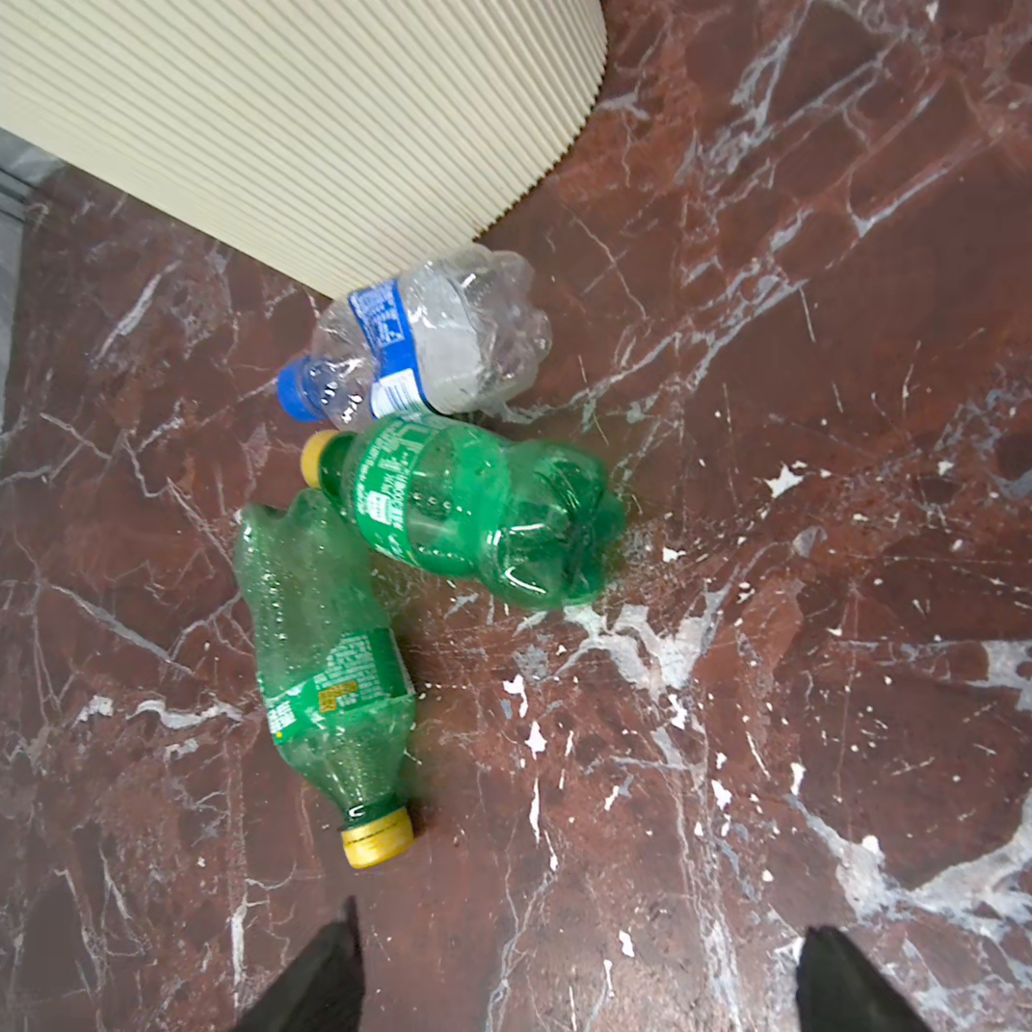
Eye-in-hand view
From the lens, the bottle at (334, 676) is about 279 millimeters away.
The yellow cap at (379, 840) lies at roughly 286 millimeters from the camera.
Measured end to end, the bottle at (334, 676) is approximately 152 millimeters.
